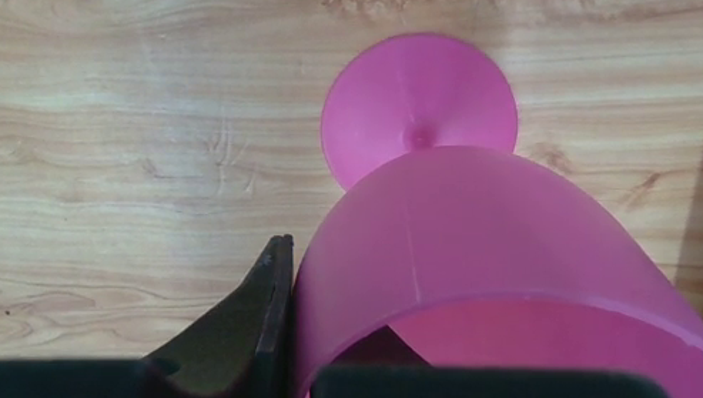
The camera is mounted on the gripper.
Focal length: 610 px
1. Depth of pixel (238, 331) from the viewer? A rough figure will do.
9 centimeters
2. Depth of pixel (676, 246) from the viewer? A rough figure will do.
25 centimeters
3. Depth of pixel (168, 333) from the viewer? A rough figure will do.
29 centimeters
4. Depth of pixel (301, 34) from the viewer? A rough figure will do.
22 centimeters
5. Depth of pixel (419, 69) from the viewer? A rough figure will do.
22 centimeters
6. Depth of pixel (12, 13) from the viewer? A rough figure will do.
22 centimeters
